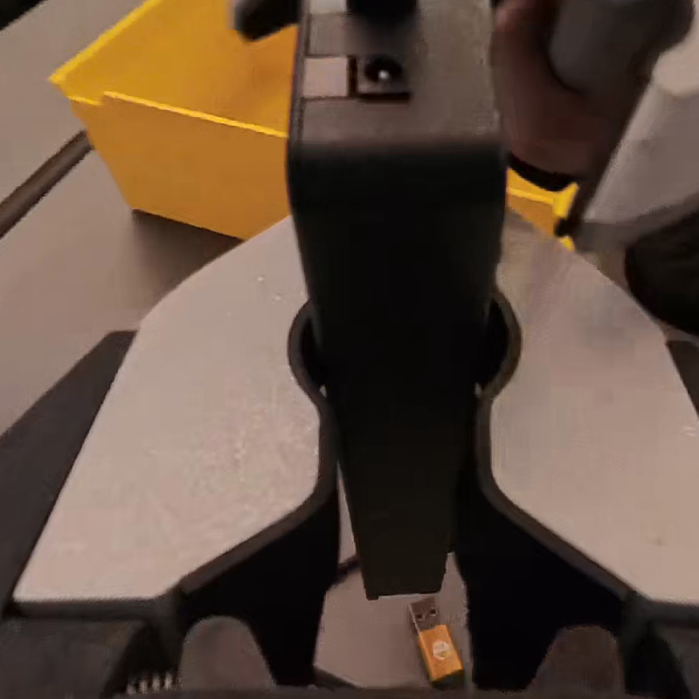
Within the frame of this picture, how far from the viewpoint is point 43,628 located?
0.219 feet

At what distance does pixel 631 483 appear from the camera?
7.4cm

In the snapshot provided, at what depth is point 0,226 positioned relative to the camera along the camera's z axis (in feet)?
1.526

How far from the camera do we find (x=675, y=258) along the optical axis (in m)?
0.392

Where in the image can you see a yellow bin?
(189, 110)

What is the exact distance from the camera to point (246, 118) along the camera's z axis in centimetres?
51.6

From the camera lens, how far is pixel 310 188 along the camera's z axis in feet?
0.211
